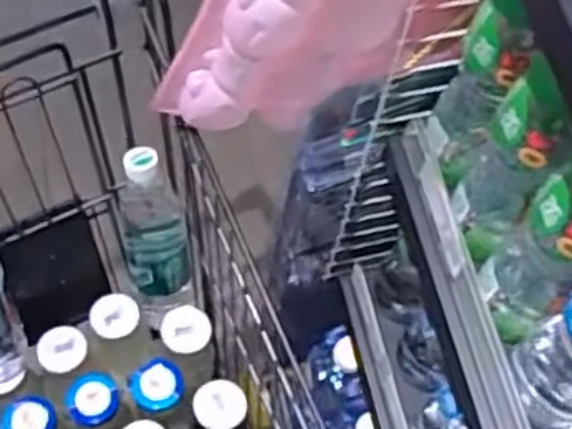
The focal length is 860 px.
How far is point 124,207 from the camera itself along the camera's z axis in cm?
82.3

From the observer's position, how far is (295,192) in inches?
30.86

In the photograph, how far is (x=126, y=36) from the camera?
2.426 ft

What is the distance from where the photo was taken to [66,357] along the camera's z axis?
2.720ft

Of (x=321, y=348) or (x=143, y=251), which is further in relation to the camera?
(x=321, y=348)

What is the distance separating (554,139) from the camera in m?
0.513

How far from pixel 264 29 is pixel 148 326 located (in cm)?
42.3

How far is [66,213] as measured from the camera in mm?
791

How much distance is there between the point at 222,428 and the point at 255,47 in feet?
1.228

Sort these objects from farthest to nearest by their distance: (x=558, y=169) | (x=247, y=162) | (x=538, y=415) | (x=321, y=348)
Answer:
(x=247, y=162) → (x=321, y=348) → (x=538, y=415) → (x=558, y=169)

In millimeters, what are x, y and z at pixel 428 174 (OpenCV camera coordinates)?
(106, -29, 656)

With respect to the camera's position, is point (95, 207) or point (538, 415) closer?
point (538, 415)

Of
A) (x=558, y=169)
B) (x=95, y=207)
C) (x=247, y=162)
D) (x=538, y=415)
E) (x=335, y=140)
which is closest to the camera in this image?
(x=558, y=169)

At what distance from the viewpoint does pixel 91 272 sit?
33.60 inches

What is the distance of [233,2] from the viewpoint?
0.575 meters

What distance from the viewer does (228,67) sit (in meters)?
0.636

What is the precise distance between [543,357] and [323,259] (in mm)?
361

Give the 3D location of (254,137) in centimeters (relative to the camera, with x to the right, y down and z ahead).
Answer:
(-5.3, -12.7, 143.0)

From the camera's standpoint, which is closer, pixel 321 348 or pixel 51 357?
pixel 51 357

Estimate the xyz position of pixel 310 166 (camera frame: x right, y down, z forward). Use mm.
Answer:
(21, -42, 755)

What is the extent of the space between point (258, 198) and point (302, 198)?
2.319 ft

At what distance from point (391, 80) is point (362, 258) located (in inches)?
11.47

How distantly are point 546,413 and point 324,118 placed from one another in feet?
0.924
